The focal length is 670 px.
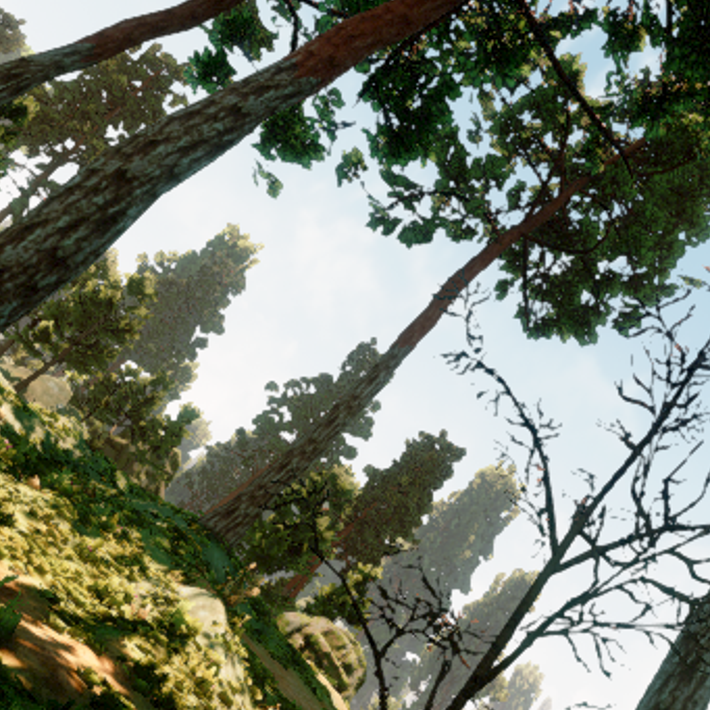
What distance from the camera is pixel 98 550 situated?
1223 cm

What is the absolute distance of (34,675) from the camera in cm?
636

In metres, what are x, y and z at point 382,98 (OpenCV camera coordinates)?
(0.76, -5.61, 15.31)

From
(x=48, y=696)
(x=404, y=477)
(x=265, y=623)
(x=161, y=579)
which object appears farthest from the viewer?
(x=404, y=477)

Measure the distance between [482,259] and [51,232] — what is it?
1611cm

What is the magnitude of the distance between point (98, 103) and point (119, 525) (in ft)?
172

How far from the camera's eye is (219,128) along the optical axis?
9.05m

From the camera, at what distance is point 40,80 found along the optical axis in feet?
53.7

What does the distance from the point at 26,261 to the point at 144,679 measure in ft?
16.9

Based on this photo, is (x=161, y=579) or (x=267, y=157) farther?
(x=267, y=157)

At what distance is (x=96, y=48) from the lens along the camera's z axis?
16.9 metres

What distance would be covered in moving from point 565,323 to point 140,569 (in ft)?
55.1

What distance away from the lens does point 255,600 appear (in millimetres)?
17082

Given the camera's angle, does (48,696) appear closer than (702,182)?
Yes

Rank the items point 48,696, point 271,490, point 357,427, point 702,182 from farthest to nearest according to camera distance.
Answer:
point 357,427 > point 702,182 > point 271,490 > point 48,696

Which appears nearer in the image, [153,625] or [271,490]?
[153,625]

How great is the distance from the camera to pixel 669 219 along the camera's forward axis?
82.5 feet

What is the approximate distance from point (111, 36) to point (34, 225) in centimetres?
1095

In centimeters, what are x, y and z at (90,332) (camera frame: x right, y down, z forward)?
(-1611, -116, 4553)

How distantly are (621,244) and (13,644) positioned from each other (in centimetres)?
2043

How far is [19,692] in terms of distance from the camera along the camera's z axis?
5.85 meters

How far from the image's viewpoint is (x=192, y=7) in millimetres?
17950

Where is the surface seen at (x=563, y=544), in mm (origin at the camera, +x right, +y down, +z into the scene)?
(2096, 1899, 6258)
